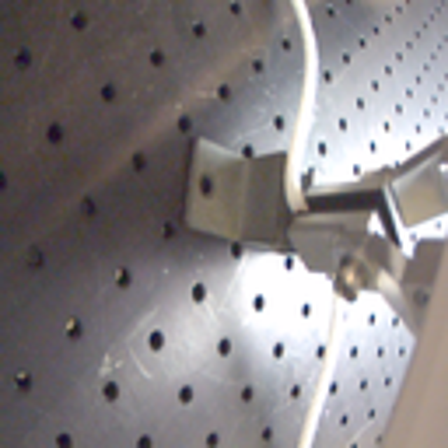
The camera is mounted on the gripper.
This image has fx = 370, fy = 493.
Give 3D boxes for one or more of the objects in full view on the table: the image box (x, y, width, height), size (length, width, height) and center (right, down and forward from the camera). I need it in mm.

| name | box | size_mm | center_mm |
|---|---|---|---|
| metal bracket | [186, 140, 104, 108] | [33, 29, 28] | [5, -10, 151] |

